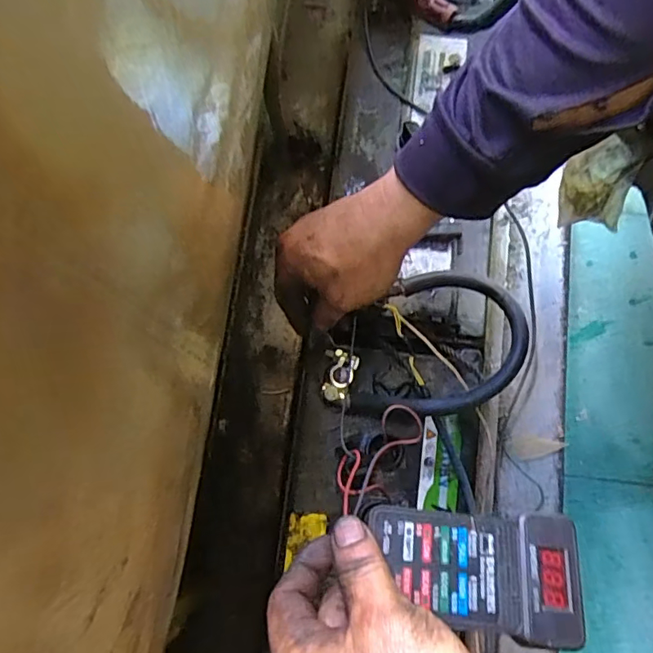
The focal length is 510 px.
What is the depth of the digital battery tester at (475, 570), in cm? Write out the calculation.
Edge pixels: (366, 523), (575, 535)
Physical size ≈ 11.2 cm
Size in the image = sqrt((575 - 366)^2 + (535 - 523)^2) = 209 px
Distance from the camera = focal length * physical size / size in the image = 510 * 11.2 / 209 = 27.3 cm
